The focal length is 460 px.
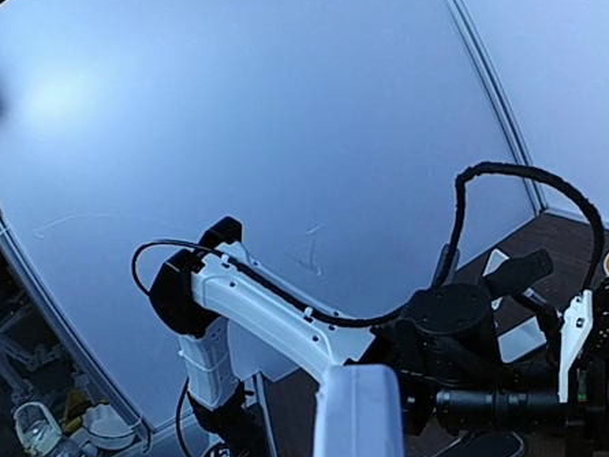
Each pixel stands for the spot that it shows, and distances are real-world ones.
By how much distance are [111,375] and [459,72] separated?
963 millimetres

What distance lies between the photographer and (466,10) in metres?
0.849

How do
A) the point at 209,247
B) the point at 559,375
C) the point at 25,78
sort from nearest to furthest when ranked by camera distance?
the point at 559,375, the point at 209,247, the point at 25,78

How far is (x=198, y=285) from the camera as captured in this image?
1.437 ft

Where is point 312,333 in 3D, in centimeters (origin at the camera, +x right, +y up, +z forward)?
(0.6, -9.0, 39.2)

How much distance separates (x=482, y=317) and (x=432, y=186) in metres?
0.670

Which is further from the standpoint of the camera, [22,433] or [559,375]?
[22,433]

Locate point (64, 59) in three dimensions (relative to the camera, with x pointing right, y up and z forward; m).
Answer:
(-0.456, 0.312, 0.755)

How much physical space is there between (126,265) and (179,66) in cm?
38.5

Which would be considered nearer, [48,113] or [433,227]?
[48,113]

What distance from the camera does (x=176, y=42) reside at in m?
0.788

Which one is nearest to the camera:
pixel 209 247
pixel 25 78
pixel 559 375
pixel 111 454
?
pixel 559 375

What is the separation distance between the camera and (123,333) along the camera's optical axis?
0.873 metres

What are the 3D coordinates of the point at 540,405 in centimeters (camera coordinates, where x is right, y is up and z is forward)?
(16.7, -12.9, 28.6)

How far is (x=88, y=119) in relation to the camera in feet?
2.583

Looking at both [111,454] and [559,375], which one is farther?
[111,454]

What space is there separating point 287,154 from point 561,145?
53.6 centimetres

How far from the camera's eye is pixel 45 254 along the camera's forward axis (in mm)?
818

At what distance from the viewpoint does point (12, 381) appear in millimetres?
1271

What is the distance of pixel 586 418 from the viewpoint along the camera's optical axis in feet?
0.833

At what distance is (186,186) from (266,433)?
0.463 metres

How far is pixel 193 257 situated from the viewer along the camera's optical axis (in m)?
0.440

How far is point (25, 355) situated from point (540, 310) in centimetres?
145.5
